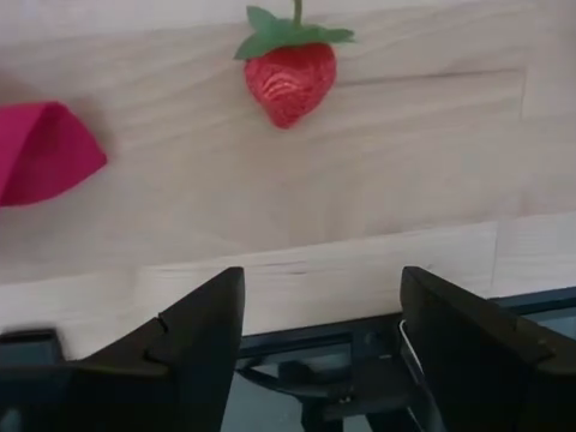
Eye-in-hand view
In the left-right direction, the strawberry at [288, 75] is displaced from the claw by 1.1 cm left.
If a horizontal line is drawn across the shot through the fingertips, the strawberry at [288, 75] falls above it.
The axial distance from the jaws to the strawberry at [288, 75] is 3.7 cm.
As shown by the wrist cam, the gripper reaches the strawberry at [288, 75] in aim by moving up.
